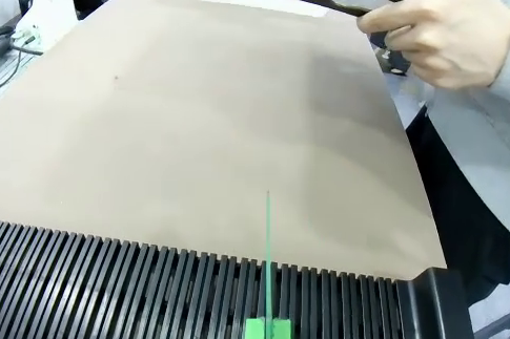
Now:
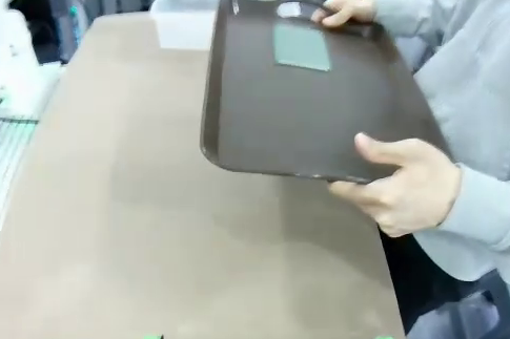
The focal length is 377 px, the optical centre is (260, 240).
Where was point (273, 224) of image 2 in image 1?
[288, 132]
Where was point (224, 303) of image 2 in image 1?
[206, 195]
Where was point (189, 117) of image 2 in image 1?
[214, 43]
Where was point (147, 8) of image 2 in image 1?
hidden
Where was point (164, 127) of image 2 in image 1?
[185, 47]
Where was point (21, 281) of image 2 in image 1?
out of view
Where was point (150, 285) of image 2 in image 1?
[120, 166]
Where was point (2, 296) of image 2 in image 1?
out of view
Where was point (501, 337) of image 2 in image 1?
out of view
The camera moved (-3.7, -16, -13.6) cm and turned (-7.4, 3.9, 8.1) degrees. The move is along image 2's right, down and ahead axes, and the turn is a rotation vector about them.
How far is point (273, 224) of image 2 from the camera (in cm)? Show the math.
Same point in image 1: (288, 132)
Lens distortion: small
Without the rotation = (288, 132) rotated by (7.4, -3.9, -8.1) degrees = (243, 76)
Parallax in y = 76 - 224 = -148 px
Pixels from centre = 76 - 240 = -164 px
Depth = (focal length * move down - pixels from centre * move ahead) / parallax = (377 * (-16) - (-164) * (-13.6)) / (-148) = (-6032 - 2230.4) / (-148) = -8262.4 / (-148) = 55.8 cm
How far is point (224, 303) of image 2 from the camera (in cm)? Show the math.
Same point in image 1: (206, 195)
Lens distortion: small
Without the rotation = (206, 195) rotated by (7.4, -3.9, -8.1) degrees = (168, 154)
Parallax in y = 154 - 303 = -149 px
Pixels from centre = 154 - 240 = -86 px
Depth = (focal length * move down - pixels from centre * move ahead) / parallax = (377 * (-16) - (-86) * (-13.6)) / (-149) = (-6032 - 1169.6) / (-149) = -7201.6 / (-149) = 48.3 cm
